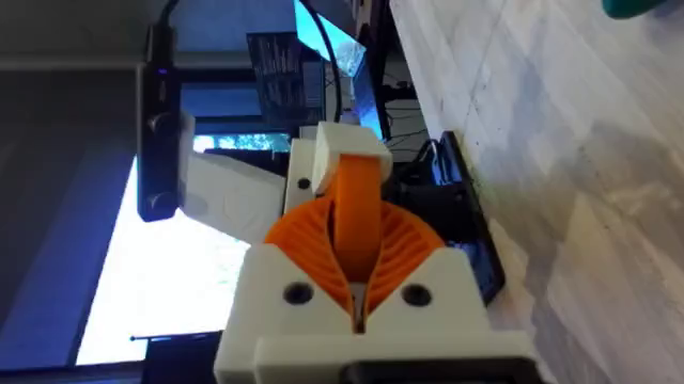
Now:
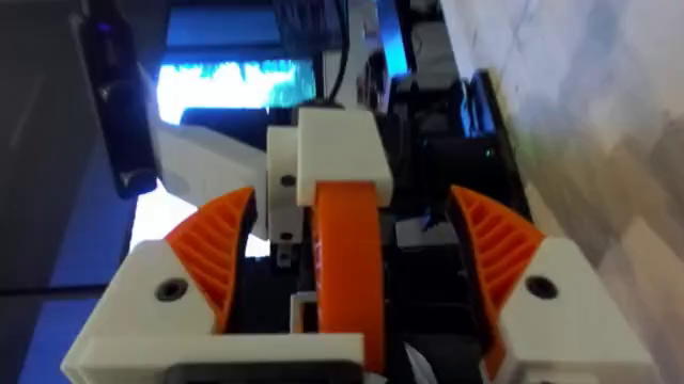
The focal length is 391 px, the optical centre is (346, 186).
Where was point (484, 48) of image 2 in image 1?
[449, 113]
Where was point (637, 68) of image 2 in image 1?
[560, 120]
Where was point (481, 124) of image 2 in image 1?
[450, 176]
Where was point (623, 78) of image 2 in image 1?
[552, 128]
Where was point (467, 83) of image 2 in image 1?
[437, 143]
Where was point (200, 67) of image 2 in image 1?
hidden
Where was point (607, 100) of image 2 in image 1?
[543, 145]
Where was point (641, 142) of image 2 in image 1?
[569, 173]
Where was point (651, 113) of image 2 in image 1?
[572, 151]
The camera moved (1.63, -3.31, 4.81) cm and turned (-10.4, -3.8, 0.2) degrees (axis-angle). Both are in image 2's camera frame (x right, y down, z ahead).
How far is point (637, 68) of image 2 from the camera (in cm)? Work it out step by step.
Same point in image 1: (560, 120)
Lens distortion: small
Corrected for the turn = (560, 120) rotated by (10.4, 3.8, -0.2) degrees = (607, 38)
Parallax in x = 607 − 637 = -30 px
Pixels from centre = 607 − 346 = 261 px
Depth = (focal length × move right − pixels from centre × move ahead) ÷ parallax = (391 × 1.63 − 261 × 4.81) ÷ (-30) = (637.33 − 1255.41) ÷ (-30) = -618.08 ÷ (-30) = 20.6 cm
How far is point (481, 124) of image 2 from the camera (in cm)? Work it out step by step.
Same point in image 1: (450, 176)
Lens distortion: small
Corrected for the turn = (450, 176) rotated by (10.4, 3.8, -0.2) degrees = (481, 102)
Parallax in y = 102 − 124 = -22 px
Pixels from centre = 102 − 186 = -84 px
Depth = (focal length × move down − pixels from centre × move ahead) ÷ parallax = (391 × (-3.31) − (-84) × 4.81) ÷ (-22) = (-1294.21 − (-404.04)) ÷ (-22) = -890.17 ÷ (-22) = 40.5 cm
